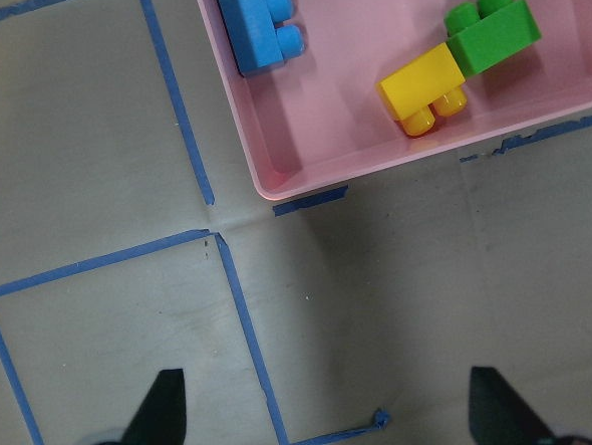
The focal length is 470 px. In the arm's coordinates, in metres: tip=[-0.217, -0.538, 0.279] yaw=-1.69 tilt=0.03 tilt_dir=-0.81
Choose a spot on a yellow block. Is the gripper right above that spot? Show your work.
Yellow block: pixel (429, 75)
Spot straight below the gripper: (304, 238)
Gap right in the picture ≈ 0.108 m
Gap up in the picture ≈ 0.143 m
Picture right, in the arm's axes = (cos(yaw), sin(yaw)) = (cos(-1.69), sin(-1.69)) = (-0.119, -0.993)
Picture up, in the arm's axes = (-sin(yaw), cos(yaw)) = (0.993, -0.119)
Move = gap right × picture right + gap up × picture up = 0.108 × (-0.119, -0.993) + 0.143 × (0.993, -0.119) = (0.129, -0.124) m
New position = tip + move = (-0.217, -0.538) + (0.129, -0.124) = (-0.088, -0.662) m
Distance to move = √(0.129² + (-0.124)²) = 0.179 m
Lined up (within 0.02 m)? 0.179 ≥ 0.02, so no
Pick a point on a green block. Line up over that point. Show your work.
Green block: pixel (488, 33)
Spot straight below the gripper: (304, 238)
Gap right in the picture ≈ 0.155 m
Gap up in the picture ≈ 0.176 m
Picture right, in the arm's axes = (cos(yaw), sin(yaw)) = (cos(-1.69), sin(-1.69)) = (-0.119, -0.993)
Picture up, in the arm's axes = (-sin(yaw), cos(yaw)) = (0.993, -0.119)
Move = gap right × picture right + gap up × picture up = 0.155 × (-0.119, -0.993) + 0.176 × (0.993, -0.119) = (0.156, -0.175) m
New position = tip + move = (-0.217, -0.538) + (0.156, -0.175) = (-0.061, -0.713) m
Distance to move = √(0.156² + (-0.175)²) = 0.234 m
Lined up to begin with (within 0.02 m)? 0.234 ≥ 0.02, so no
